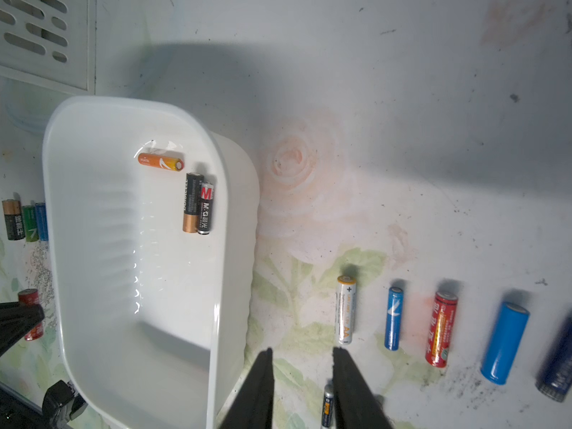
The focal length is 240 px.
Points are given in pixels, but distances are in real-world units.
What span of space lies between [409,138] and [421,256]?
76 millimetres

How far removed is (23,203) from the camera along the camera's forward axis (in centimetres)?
34.1

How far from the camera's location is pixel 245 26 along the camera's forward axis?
0.627ft

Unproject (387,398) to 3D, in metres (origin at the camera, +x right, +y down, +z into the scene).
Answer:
(0.082, 0.138, 0.188)

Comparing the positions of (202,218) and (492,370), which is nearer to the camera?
(492,370)

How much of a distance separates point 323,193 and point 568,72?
0.492 ft

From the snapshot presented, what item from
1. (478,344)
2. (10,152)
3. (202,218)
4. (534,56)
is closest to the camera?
(534,56)

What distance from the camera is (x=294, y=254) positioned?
0.658 feet

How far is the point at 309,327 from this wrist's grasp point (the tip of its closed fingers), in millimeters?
117

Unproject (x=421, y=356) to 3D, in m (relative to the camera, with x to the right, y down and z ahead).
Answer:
(0.102, 0.100, 0.174)

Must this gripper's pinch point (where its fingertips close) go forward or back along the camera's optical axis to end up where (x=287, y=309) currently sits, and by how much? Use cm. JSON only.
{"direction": "forward", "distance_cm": 11.5}

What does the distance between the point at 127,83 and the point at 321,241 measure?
23.5 centimetres

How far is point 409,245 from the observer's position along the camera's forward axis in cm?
16.8

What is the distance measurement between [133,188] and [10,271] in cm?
30.6

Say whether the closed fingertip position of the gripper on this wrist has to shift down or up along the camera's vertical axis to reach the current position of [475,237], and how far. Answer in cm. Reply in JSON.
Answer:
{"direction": "up", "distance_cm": 3.9}

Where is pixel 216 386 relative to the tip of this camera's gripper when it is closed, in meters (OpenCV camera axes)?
(-0.050, 0.052, 0.063)

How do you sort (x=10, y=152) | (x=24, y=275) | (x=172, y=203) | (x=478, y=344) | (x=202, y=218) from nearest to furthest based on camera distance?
(x=478, y=344) → (x=202, y=218) → (x=172, y=203) → (x=10, y=152) → (x=24, y=275)

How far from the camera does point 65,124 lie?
0.597 ft

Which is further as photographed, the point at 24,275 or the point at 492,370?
the point at 24,275

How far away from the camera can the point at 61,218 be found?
0.203m

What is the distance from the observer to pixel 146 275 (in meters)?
0.260

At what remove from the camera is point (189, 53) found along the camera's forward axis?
0.696ft

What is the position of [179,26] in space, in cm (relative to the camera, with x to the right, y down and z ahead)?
(-9.0, -14.9, 21.2)

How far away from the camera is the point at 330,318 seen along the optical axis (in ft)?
0.643

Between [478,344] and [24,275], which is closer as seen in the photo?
[478,344]

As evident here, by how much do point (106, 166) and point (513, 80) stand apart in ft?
1.003

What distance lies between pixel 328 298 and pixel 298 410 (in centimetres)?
11.1
